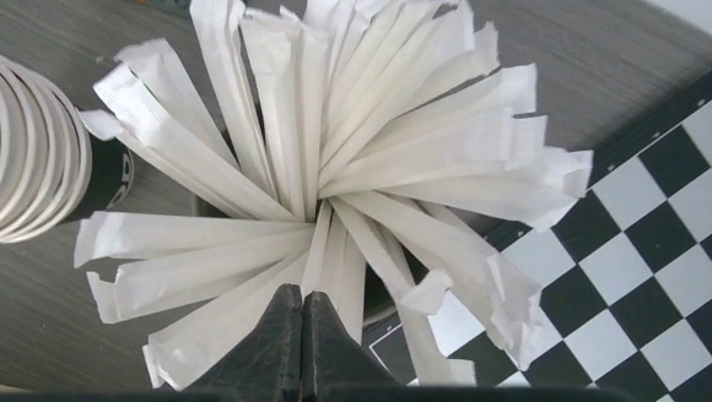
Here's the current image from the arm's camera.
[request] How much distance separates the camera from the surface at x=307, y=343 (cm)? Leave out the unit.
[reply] 10.0
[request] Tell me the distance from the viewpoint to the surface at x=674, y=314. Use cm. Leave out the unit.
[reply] 36.3
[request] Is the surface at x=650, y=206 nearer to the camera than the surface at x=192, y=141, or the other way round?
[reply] surface at x=192, y=141
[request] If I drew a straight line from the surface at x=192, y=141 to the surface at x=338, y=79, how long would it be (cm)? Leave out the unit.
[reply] 4.9
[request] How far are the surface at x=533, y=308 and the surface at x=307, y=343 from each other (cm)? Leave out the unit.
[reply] 8.2
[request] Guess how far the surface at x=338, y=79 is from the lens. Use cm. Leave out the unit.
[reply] 16.2
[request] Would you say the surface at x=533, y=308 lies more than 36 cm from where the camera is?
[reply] no
